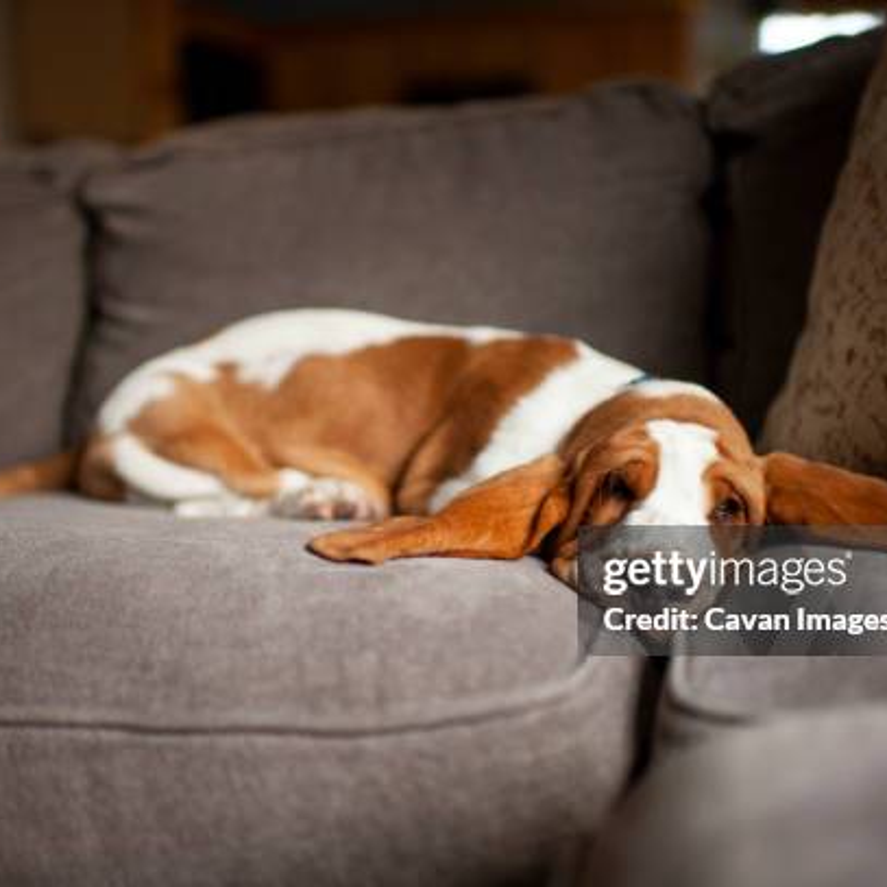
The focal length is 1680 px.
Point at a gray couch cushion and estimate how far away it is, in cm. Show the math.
Location: (417, 225)
Endpoints: (103, 242), (700, 212)
Span in the image = √((700 - 103)² + (242 - 212)²) = 598 px
Actual span ≈ 61.0 cm
Depth = focal length · actual span / span in the image = 1680 · 61.0 / 598 = 171.4 cm
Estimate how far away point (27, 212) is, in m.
1.830
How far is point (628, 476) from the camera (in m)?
1.273
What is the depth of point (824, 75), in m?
1.603
